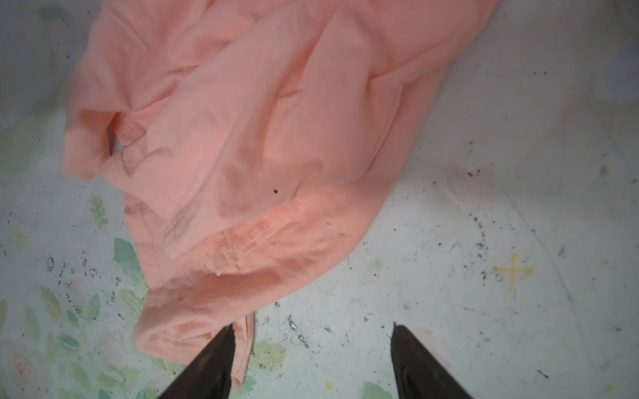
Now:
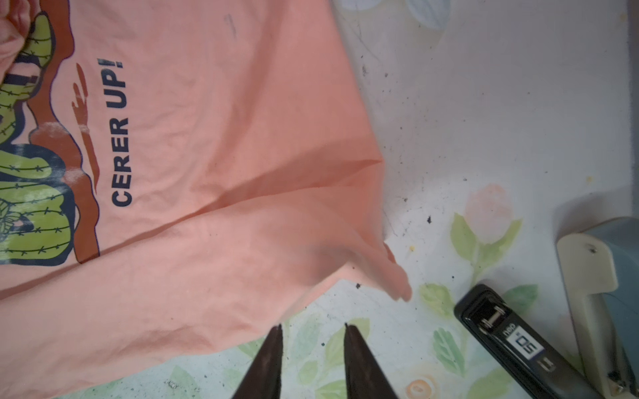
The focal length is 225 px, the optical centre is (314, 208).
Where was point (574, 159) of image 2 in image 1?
out of view
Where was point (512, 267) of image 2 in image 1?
out of view
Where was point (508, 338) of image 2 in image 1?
out of view
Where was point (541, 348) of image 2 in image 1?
out of view
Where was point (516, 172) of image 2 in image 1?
out of view
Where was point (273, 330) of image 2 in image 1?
on the gripper
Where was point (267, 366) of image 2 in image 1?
on the gripper
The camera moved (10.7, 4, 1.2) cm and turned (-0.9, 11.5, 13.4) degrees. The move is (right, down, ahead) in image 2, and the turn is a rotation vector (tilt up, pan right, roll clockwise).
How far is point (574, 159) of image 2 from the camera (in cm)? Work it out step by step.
Same point in image 1: out of view, so can't triangulate
Depth ~ 17.9 cm
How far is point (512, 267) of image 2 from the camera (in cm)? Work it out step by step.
Same point in image 1: out of view, so can't triangulate
Depth ~ 18.9 cm
